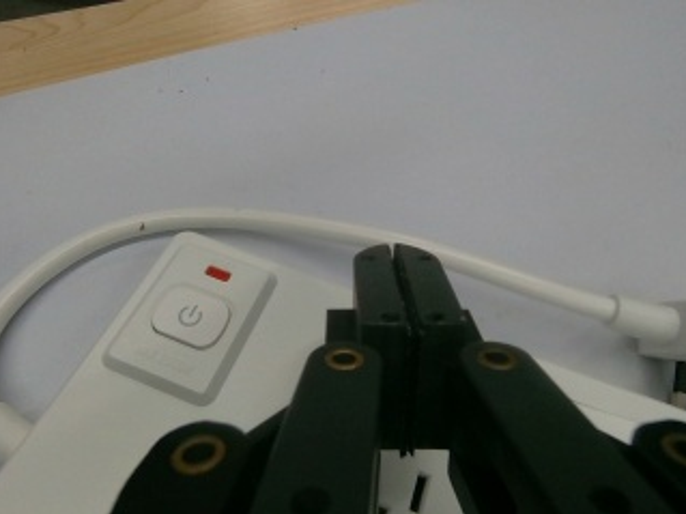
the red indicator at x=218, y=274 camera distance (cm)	12
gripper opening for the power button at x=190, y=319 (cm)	2
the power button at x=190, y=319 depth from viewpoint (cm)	11
